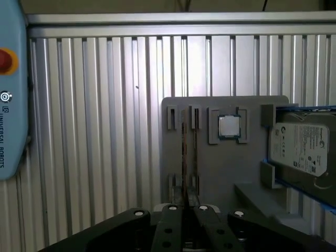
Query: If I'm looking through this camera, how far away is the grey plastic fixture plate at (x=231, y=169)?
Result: 339 mm
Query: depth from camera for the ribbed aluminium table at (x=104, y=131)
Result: 337 mm
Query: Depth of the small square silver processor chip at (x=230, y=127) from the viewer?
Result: 323 mm
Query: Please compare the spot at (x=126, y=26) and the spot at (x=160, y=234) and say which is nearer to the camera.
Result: the spot at (x=160, y=234)
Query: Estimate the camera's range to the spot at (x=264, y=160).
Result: 339 mm
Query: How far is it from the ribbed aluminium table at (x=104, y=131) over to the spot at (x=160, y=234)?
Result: 273 mm
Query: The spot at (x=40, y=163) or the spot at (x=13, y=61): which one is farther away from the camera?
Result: the spot at (x=40, y=163)
